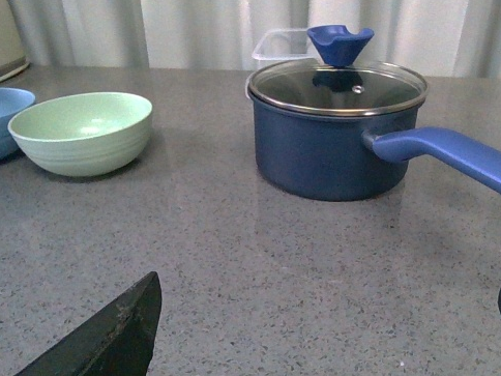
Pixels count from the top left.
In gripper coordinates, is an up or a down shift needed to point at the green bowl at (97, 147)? down
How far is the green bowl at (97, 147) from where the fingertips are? around 13.5 in
